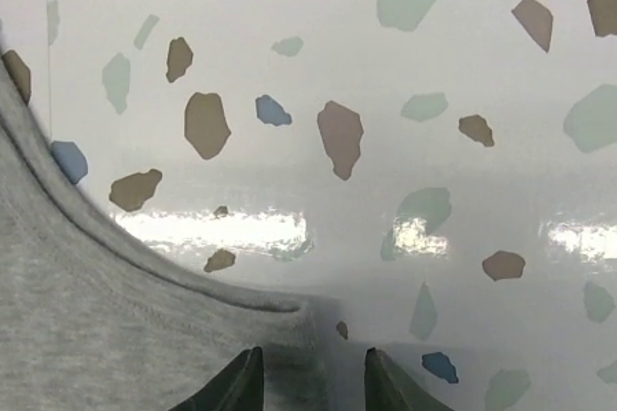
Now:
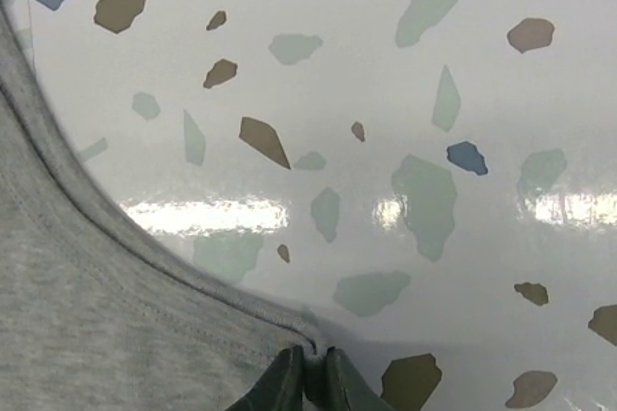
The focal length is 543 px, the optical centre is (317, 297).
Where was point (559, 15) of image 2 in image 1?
[531, 252]
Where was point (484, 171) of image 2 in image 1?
[455, 380]
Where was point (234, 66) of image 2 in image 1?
[232, 256]
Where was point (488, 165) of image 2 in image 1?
[459, 376]
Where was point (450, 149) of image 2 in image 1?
[424, 356]
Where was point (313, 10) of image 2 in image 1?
[307, 216]
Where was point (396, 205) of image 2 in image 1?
hidden
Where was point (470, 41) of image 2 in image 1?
[448, 264]
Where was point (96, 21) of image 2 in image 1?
[111, 199]
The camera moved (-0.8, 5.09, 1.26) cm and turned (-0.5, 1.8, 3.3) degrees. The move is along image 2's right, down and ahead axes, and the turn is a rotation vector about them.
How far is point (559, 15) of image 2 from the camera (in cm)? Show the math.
In image 1: (531, 252)
Lens distortion: small
With the camera's turn undone = (531, 252) rotated by (0.5, -1.8, -3.3) degrees = (509, 236)
Disparity in y = 236 - 15 = 221 px
Pixels from centre = 236 - 297 = -61 px
Depth = (focal length * move down - pixels from centre * move ahead) / disparity = (543 * 5.09 - (-61) * 1.26) / 221 = (2763.87 - (-76.86)) / 221 = 2840.73 / 221 = 12.9 cm
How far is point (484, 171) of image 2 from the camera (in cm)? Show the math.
In image 1: (455, 380)
Lens distortion: small
With the camera's turn undone = (455, 380) rotated by (0.5, -1.8, -3.3) degrees = (441, 367)
Disparity in y = 367 - 171 = 196 px
Pixels from centre = 367 - 297 = 70 px
Depth = (focal length * move down - pixels from centre * move ahead) / disparity = (543 * 5.09 - 70 * 1.26) / 196 = (2763.87 - 88.2) / 196 = 2675.67 / 196 = 13.7 cm
